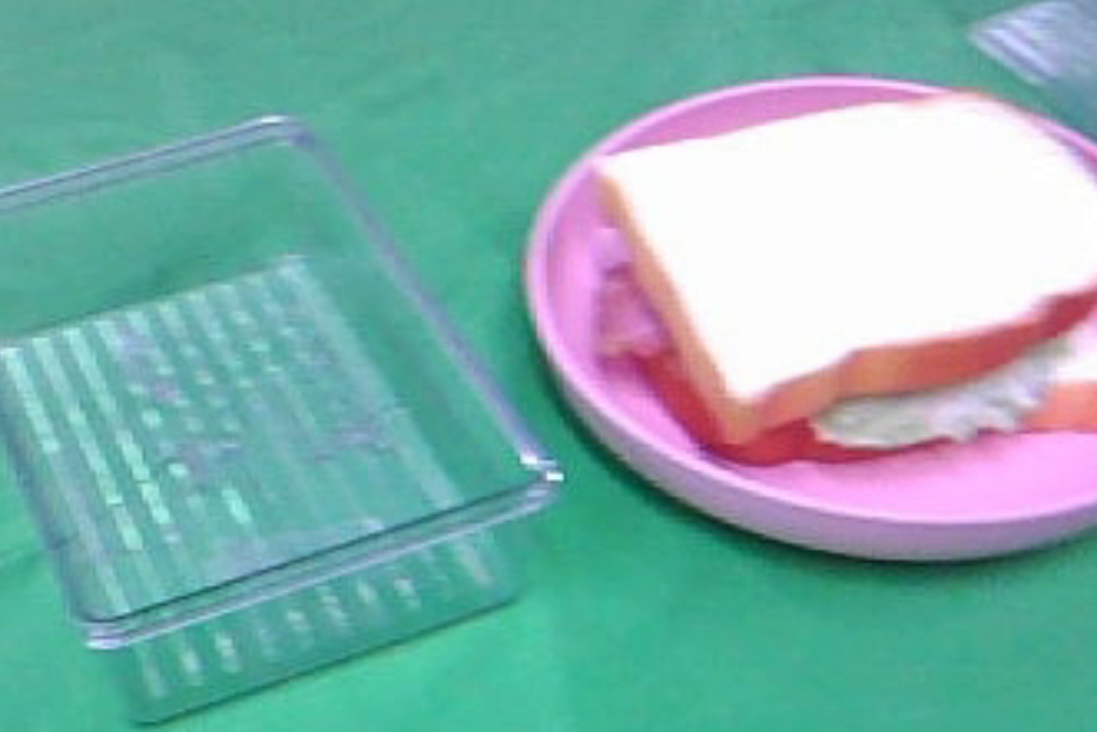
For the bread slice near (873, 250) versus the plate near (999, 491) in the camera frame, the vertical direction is up.
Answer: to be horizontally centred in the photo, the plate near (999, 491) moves left.
